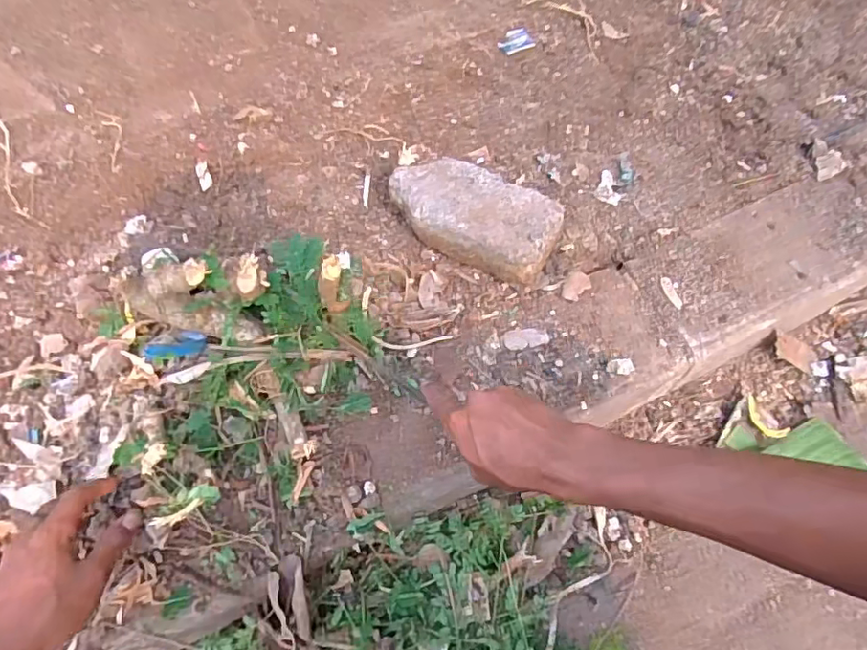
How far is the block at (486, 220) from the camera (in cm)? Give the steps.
Edges: (388, 178), (553, 250)
True span: about 21.2 cm
Apparent span = sqrt((553 - 388)^2 + (250 - 178)^2) = 180 px
Focal length: about 570 px
Distance from the camera = focal length * true span / apparent span = 570 * 21.2 / 180 = 67.1 cm
